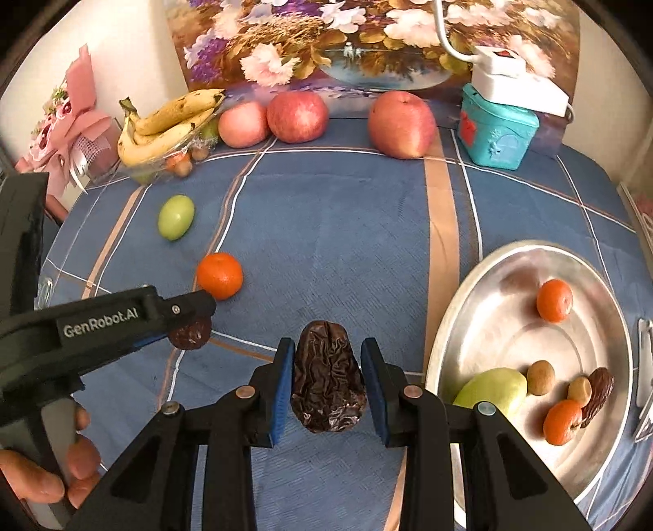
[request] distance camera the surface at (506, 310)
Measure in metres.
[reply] Estimated at 0.158 m.
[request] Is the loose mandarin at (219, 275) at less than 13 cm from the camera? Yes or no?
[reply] no
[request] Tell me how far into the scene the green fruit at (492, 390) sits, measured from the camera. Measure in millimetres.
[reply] Maybe 112 mm.
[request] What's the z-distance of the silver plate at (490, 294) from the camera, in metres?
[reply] Estimated at 0.156 m.
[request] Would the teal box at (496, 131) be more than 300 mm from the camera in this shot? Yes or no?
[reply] no
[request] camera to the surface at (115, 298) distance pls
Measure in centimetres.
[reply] It's 7.2 cm away.
